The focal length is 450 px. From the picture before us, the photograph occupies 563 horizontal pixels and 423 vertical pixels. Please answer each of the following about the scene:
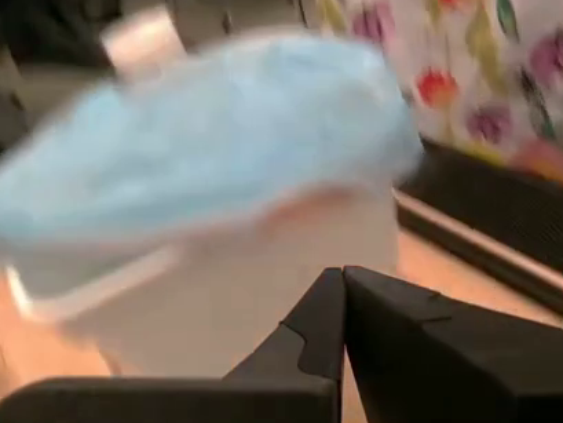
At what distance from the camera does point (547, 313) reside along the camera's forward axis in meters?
0.421

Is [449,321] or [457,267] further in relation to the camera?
[457,267]

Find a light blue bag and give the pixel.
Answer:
[181, 142]

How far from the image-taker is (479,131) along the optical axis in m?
1.402

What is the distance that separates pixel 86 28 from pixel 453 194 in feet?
2.366

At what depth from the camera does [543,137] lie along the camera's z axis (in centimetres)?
123.2

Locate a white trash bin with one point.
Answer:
(249, 294)

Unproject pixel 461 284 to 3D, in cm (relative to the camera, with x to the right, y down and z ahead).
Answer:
(19.5, 7.9, 47.2)

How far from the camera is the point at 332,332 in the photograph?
7.1cm

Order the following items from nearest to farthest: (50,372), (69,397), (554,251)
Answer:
(69,397) < (50,372) < (554,251)

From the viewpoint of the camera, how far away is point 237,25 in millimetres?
3205

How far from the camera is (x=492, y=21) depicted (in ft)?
3.716

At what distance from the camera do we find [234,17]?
3.342 m

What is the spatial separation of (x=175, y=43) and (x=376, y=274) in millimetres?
647

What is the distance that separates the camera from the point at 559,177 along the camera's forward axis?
4.122 feet

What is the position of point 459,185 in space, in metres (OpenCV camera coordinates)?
(0.362, -0.053, 0.890)

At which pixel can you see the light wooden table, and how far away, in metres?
(483, 280), 0.467 metres

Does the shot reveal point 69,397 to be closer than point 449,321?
Yes

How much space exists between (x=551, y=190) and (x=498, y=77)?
533mm
